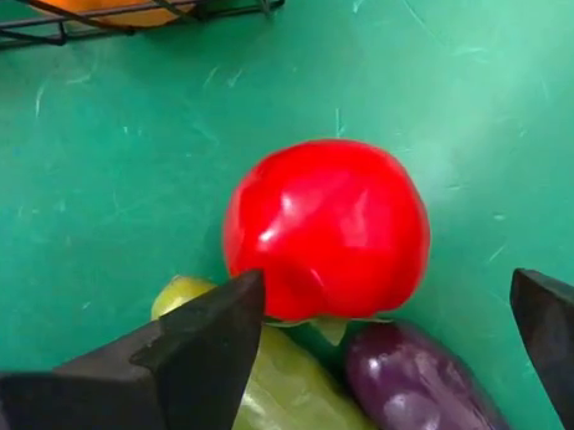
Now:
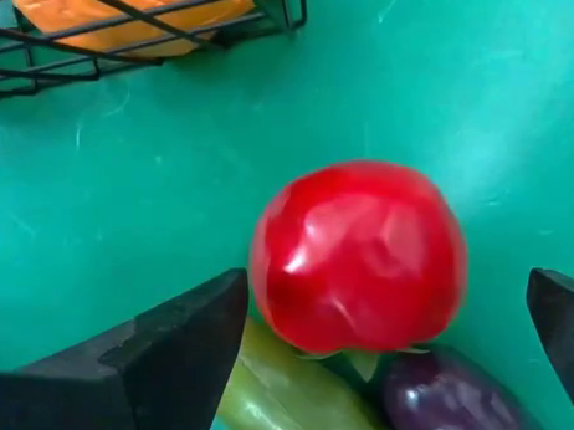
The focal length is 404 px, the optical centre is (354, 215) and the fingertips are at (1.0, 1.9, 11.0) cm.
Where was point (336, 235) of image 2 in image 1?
[310, 209]
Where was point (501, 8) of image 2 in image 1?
[468, 6]
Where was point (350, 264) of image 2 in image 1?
[323, 237]
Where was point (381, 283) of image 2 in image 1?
[351, 256]
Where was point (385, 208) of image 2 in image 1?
[359, 183]
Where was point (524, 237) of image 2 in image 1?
[481, 221]
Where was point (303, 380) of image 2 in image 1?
[271, 349]
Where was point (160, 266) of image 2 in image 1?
[126, 239]
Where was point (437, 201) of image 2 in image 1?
[406, 182]
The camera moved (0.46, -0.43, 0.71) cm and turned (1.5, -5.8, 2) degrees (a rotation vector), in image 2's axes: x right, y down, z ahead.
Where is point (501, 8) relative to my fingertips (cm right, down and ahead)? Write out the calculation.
Same point in image 1: (468, 6)
Lens distortion: small
Without the rotation = (468, 6) rotated by (-1.5, 5.8, -2) degrees = (504, 8)
Disparity in x = 504 - 501 = 3 px, too small to triangulate
Depth ≈ 16.3 cm
Right of the camera ≈ 6.0 cm
Down from the camera ≈ -8.5 cm
Offset = (right, down, depth) - fingertips = (6.0, -8.5, 16.3) - (1.0, 1.9, 11.0) = (5.0, -10.4, 5.3) cm
Would closing now pinch that exact spot? no
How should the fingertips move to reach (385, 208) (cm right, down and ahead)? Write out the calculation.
Same point in image 1: (359, 183)
Lens distortion: small
Without the rotation = (359, 183) rotated by (-1.5, 5.8, -2) degrees = (399, 193)
Disparity in y = 193 - 208 = -15 px
Pixels from centre = 193 - 215 = -22 px
Depth = (focal length · move down - pixels from centre · move ahead) / disparity = (404 · (-0.43) - (-22) · 0.71) / (-15) = (-173.72 - (-15.62)) / (-15) = -158.1 / (-15) = 10.5 cm
Right of the camera = (x - centre x) · depth / focal length = (385 - 354) · 10.5 / 404 = 0.8 cm
Down from the camera = (y - centre y) · depth / focal length = (208 - 215) · 10.5 / 404 = -0.2 cm
Offset = (right, down, depth) - fingertips = (0.8, -0.2, 10.5) - (1.0, 1.9, 11.0) = (-0.2, -2.1, -0.5) cm
Would closing now pinch that exact spot? no
